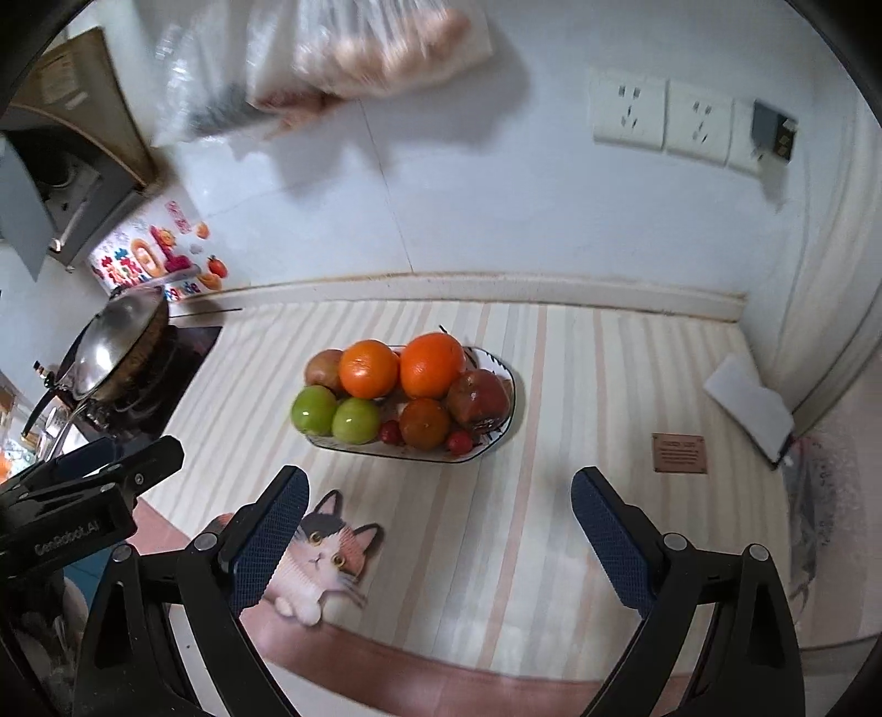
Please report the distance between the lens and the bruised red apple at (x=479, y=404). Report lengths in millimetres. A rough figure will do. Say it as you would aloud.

three hundred forty-four millimetres

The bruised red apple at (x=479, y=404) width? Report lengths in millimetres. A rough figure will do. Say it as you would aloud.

sixty-one millimetres

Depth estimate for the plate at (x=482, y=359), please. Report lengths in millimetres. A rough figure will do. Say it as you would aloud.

four hundred twenty-nine millimetres

